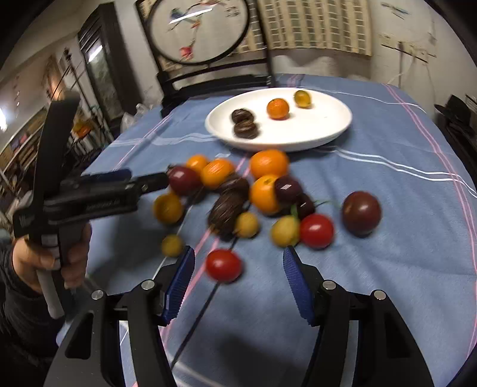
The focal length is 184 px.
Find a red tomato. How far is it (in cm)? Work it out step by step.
Location: (224, 265)
Opposite edges: (204, 266), (243, 266)
Span in pixels = 243 − 204 = 39 px
Real span ≈ 3.2 cm
Depth = focal length × real span ÷ span in pixels = 184 × 3.2 ÷ 39 = 15.1 cm
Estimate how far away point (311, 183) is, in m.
0.199
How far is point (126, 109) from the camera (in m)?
1.226
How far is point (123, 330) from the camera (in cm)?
12.5
